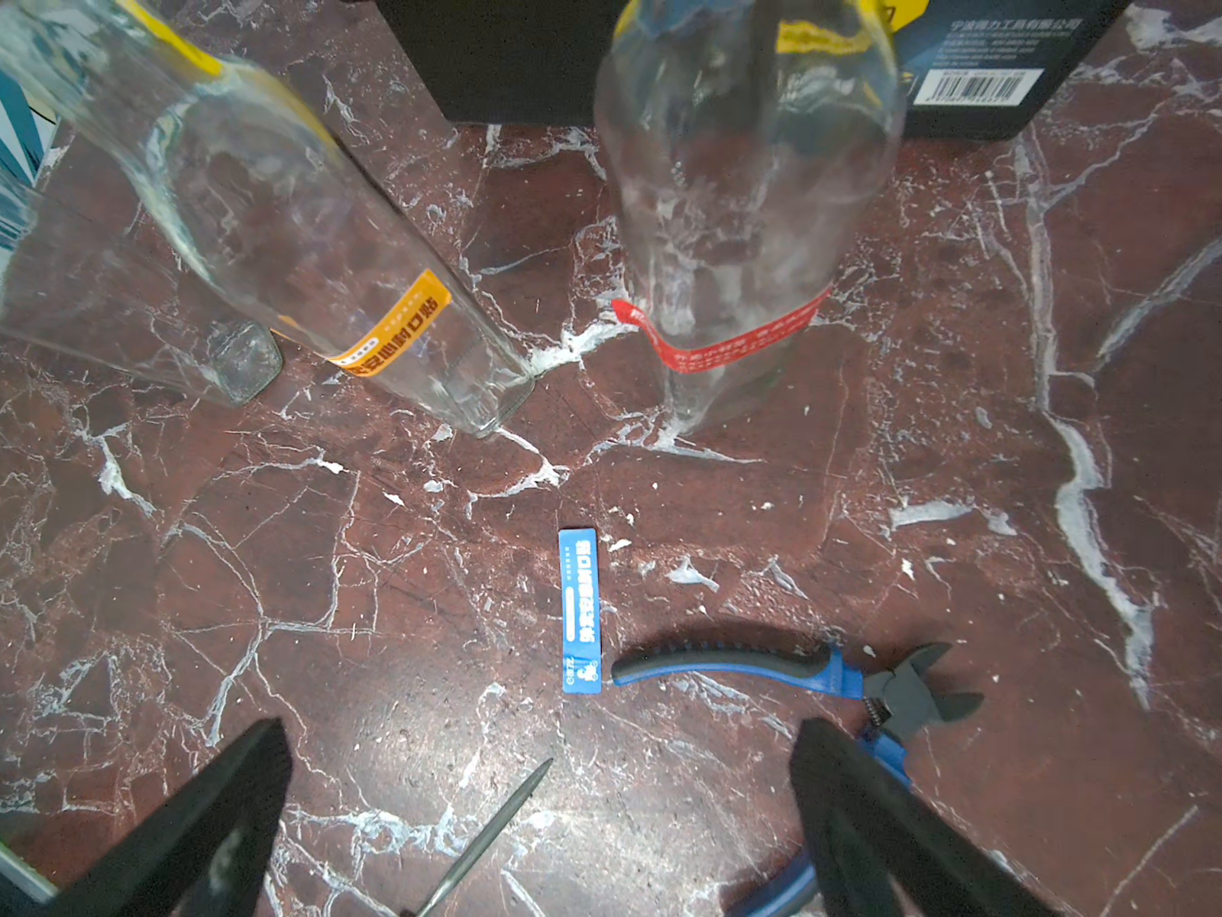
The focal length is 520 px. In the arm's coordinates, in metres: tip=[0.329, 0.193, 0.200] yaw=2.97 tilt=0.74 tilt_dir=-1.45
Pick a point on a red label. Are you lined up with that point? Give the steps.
Red label: pixel (689, 361)
Going straight down, the gripper lands at: (630, 644)
Gap right in the image ≈ 0.033 m
Gap up in the image ≈ 0.094 m
Image right, in the arm's axes = (cos(yaw), sin(yaw)) = (cos(2.97), sin(2.97)) = (-0.985, 0.171)
Image up, in the arm's axes = (-sin(yaw), cos(yaw)) = (-0.171, -0.985)
Move = gap right * image right + gap up * image up = 0.033 * (-0.985, 0.171) + 0.094 * (-0.171, -0.985) = (-0.049, -0.087) m
Target = tip + move = (0.329, 0.193) + (-0.049, -0.087) = (0.280, 0.106) m
Distance to move = sqrt((-0.049)^2 + (-0.087)^2) = 0.100 m
Lined up (within 0.02 m)? 0.100 >= 0.02, so no
